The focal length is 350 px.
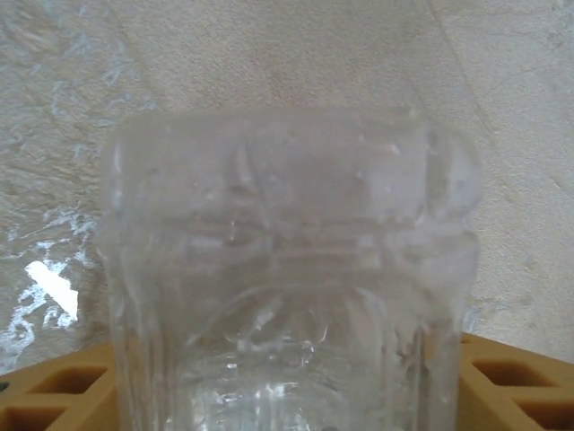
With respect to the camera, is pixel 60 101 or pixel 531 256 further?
pixel 531 256

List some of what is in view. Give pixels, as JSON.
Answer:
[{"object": "clear ribbed plastic bottle", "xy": [287, 270]}]

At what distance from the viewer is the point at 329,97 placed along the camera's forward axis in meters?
0.097

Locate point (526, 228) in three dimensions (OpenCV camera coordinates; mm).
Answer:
(82, 5, 117)

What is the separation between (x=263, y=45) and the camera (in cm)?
9.1

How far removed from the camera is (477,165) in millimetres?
110

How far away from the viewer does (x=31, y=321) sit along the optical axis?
0.086 meters

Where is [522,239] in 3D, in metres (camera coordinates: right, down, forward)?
(0.081, 0.009, 0.118)

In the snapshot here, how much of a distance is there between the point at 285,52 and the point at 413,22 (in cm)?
3.9

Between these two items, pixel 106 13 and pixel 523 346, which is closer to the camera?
pixel 106 13

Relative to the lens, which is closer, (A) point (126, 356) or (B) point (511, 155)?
(A) point (126, 356)

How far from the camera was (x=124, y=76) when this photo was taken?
8.5cm

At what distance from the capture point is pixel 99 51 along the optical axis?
8.3 centimetres

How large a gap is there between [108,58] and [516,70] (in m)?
0.119

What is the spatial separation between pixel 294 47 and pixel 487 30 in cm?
6.2

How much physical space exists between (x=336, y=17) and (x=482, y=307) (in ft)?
0.337

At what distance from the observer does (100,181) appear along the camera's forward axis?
8.6 centimetres

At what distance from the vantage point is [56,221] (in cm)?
8.5
